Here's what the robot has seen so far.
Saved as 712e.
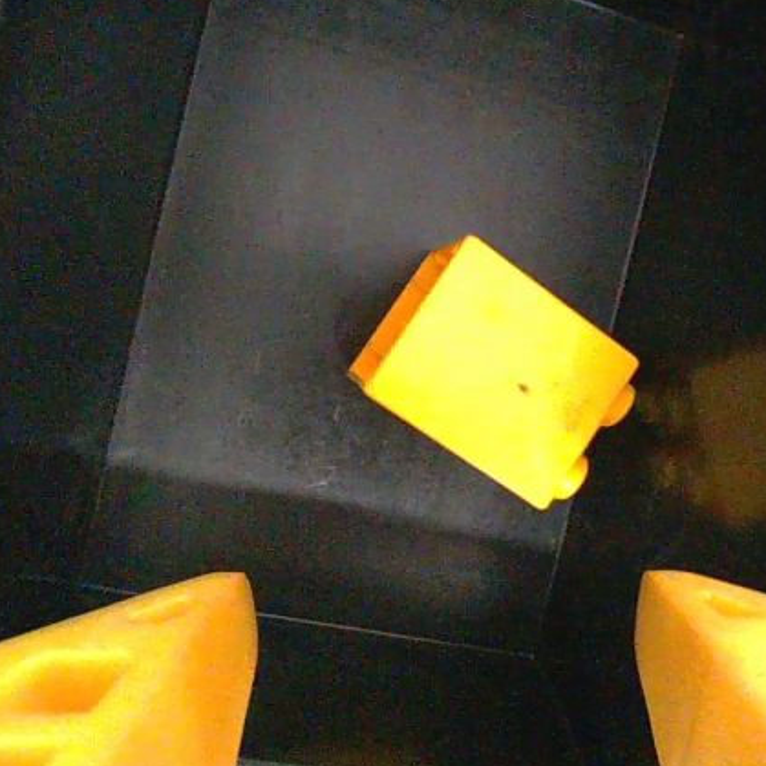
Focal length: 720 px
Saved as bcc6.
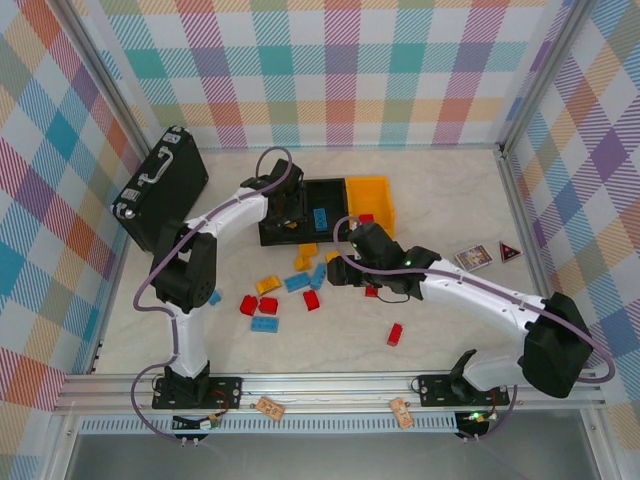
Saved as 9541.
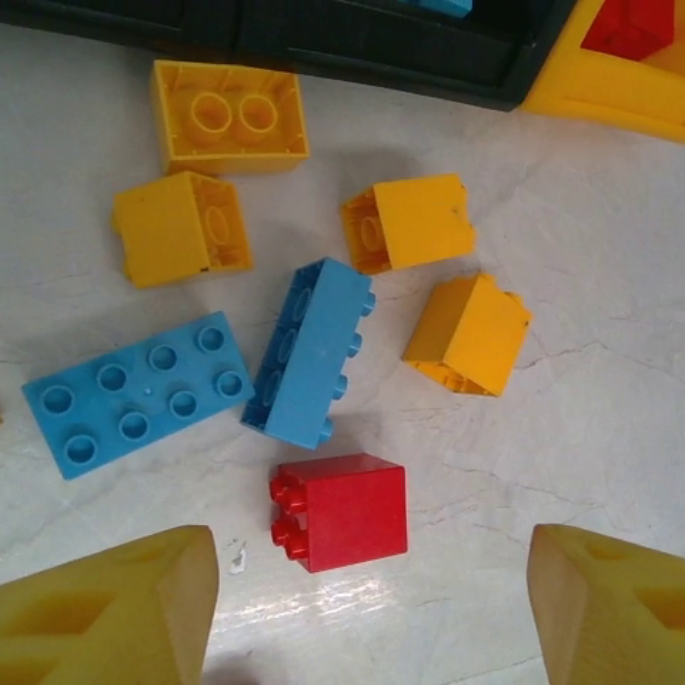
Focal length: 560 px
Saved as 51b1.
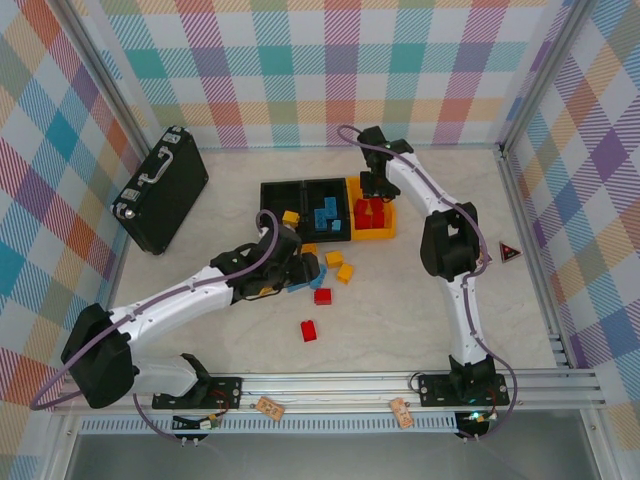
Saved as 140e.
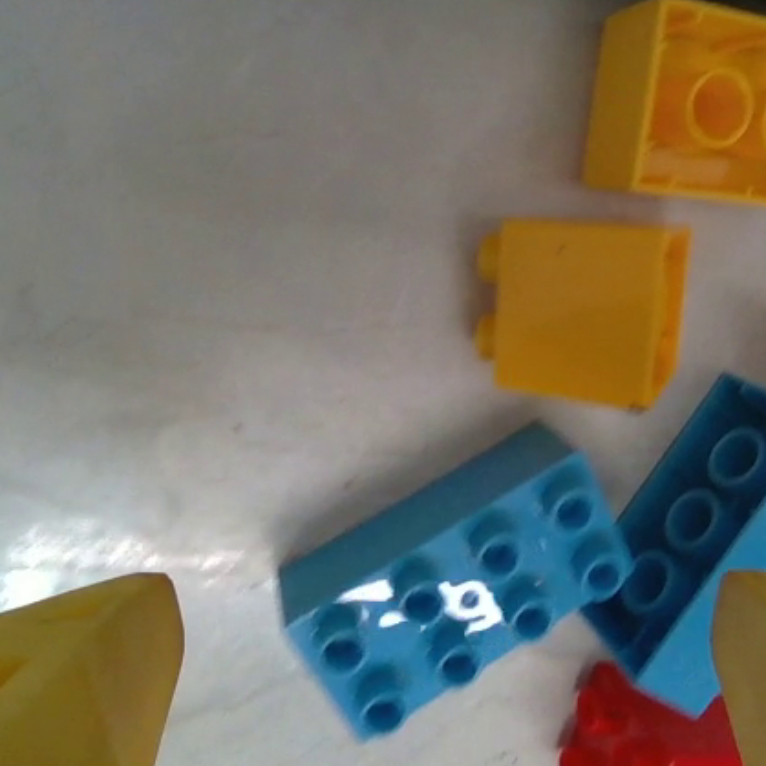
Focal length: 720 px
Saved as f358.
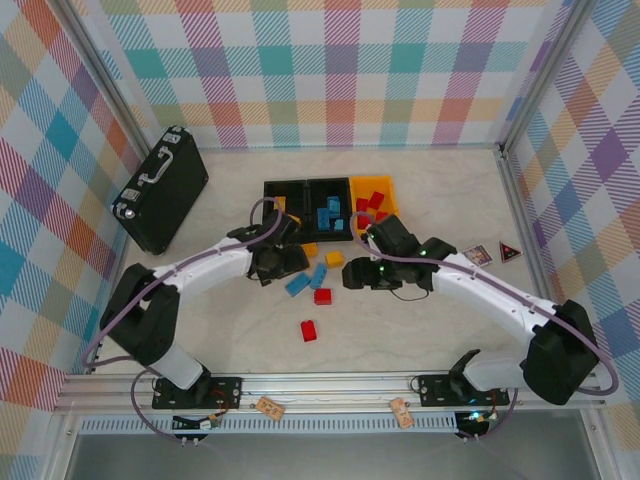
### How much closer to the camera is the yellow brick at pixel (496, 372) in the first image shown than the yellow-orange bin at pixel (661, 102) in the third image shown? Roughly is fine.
0.14 meters

